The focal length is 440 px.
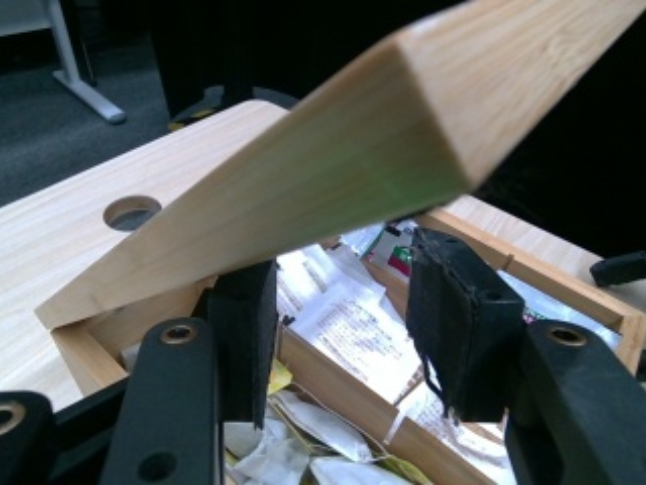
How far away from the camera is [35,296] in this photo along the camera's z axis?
30.8 centimetres

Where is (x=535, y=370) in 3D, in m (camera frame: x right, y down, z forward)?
(0.033, 0.020, 0.069)

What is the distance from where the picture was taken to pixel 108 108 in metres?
1.706

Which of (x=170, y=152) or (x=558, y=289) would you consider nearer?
(x=558, y=289)

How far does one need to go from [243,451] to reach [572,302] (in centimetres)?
20.8

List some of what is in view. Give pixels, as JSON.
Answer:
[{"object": "lid", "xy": [303, 172]}]

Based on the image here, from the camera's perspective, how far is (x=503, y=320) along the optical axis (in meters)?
0.074

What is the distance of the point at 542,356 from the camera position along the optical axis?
2.65 inches

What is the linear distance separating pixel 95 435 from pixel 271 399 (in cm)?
15.8

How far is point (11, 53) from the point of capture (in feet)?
6.359

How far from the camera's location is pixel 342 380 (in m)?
0.210

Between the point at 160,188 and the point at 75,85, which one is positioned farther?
the point at 75,85

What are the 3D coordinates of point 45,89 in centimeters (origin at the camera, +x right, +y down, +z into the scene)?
(-119.7, -65.8, 183.4)

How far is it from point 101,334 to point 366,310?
0.141 meters

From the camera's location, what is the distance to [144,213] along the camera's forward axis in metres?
0.406

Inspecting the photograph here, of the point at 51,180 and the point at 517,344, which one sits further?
the point at 51,180

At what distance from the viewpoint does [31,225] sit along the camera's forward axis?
0.359 m

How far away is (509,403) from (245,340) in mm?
47
